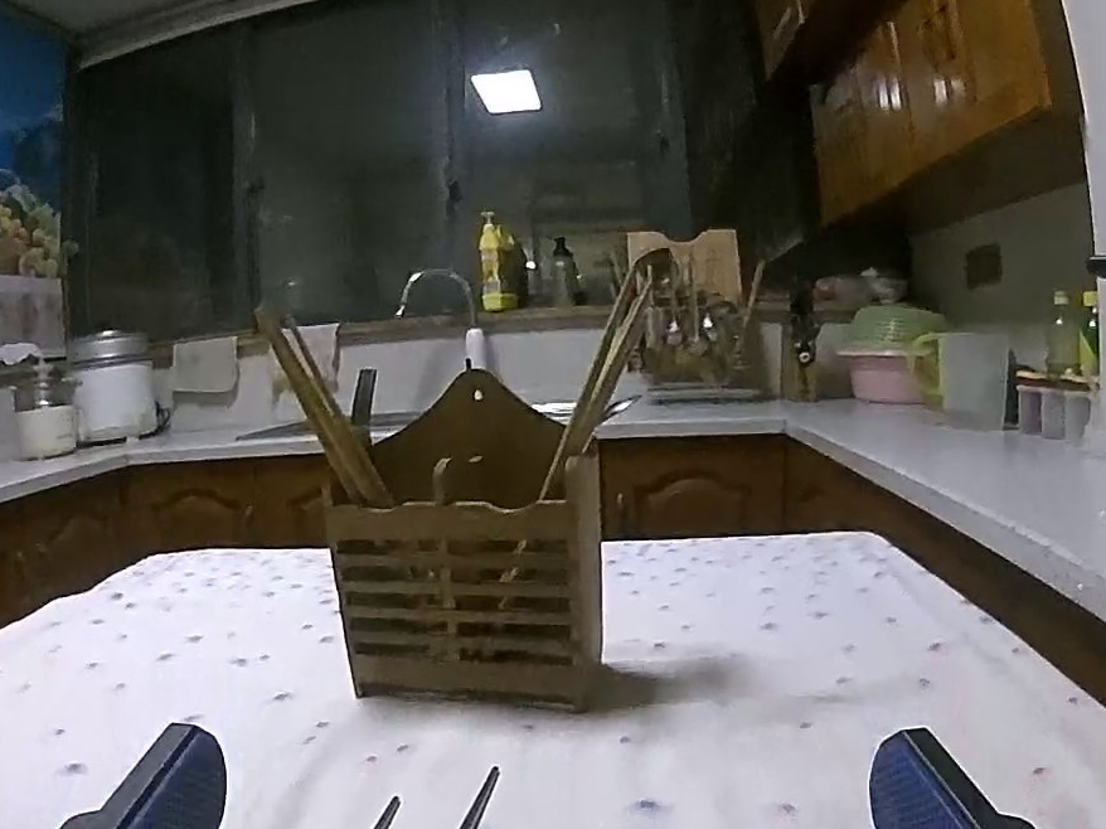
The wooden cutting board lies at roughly 1818 mm from the camera.
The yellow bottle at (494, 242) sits 1924 mm from the camera.
